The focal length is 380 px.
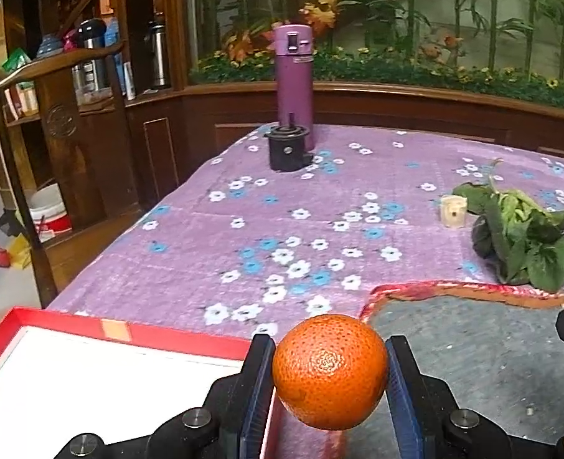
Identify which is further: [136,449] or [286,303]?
[286,303]

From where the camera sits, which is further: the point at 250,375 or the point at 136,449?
the point at 250,375

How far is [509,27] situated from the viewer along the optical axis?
110.4 centimetres

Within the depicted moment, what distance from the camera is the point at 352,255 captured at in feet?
1.29

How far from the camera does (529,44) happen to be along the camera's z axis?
1111 mm

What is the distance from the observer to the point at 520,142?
121.6 centimetres

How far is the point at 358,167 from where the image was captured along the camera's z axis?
59.8cm

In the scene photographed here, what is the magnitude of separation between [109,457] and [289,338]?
0.06 meters

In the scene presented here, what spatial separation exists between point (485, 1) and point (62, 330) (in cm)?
153.0

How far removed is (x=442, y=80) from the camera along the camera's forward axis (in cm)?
124.7

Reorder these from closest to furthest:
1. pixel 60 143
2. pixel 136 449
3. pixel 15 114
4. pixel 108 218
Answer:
pixel 136 449
pixel 60 143
pixel 108 218
pixel 15 114

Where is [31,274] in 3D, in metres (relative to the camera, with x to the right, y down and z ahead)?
(-1.351, 0.208, 1.724)

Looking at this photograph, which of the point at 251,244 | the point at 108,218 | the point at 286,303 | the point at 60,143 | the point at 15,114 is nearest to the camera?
the point at 286,303

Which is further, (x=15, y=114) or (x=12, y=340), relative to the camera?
(x=15, y=114)

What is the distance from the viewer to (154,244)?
0.43 meters

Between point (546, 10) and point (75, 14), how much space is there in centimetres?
219.5

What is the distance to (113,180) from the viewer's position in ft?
3.60

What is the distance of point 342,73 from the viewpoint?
134.4 centimetres

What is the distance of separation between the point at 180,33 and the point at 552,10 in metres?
1.45

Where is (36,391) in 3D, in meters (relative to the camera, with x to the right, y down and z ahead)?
(-0.199, 0.121, 0.238)

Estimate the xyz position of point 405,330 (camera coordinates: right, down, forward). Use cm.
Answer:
(9.6, 7.9, 28.1)

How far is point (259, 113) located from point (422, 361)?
4.292ft

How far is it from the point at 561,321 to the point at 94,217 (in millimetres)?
1158
